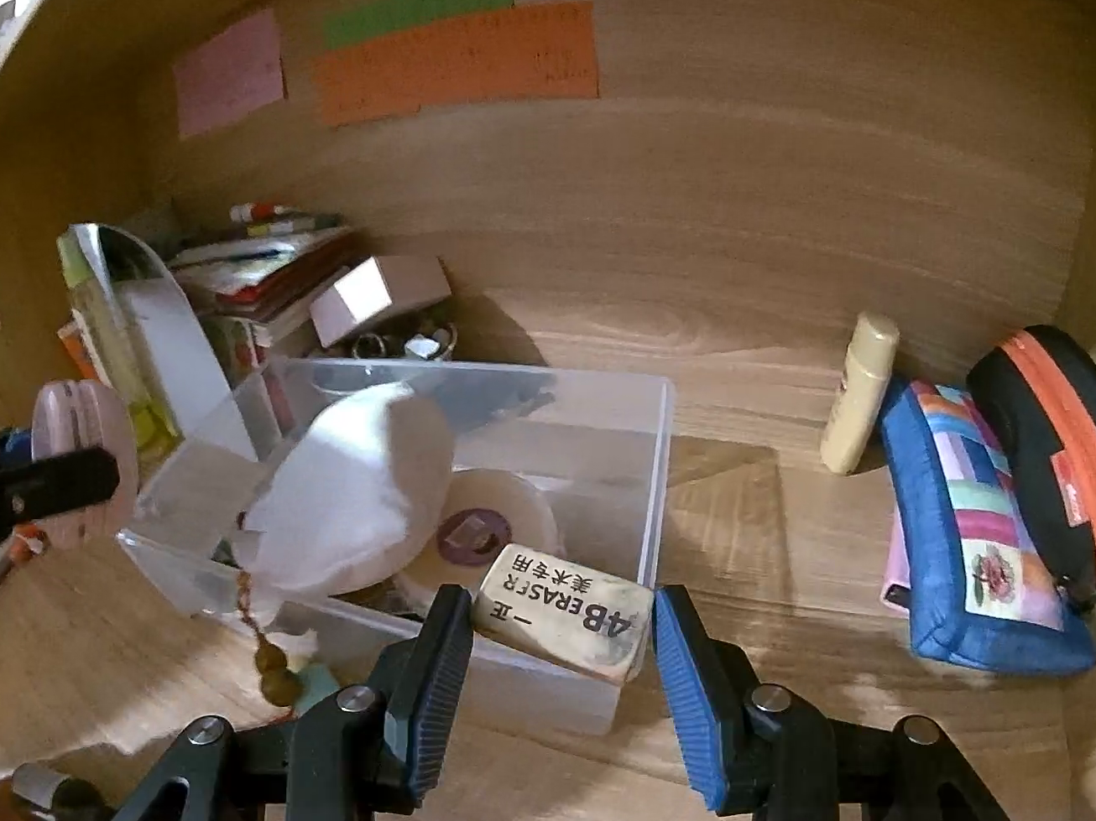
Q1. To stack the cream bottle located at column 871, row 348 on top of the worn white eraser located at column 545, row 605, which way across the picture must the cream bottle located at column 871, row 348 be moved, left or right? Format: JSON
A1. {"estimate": "left"}

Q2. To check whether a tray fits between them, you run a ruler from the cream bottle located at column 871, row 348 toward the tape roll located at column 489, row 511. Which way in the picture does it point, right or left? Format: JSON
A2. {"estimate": "left"}

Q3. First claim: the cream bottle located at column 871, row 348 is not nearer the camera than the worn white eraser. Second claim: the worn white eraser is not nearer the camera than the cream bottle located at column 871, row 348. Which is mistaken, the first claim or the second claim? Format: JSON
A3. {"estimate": "the second claim"}

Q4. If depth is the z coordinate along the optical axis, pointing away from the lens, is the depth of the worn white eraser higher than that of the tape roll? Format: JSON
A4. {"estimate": "no"}

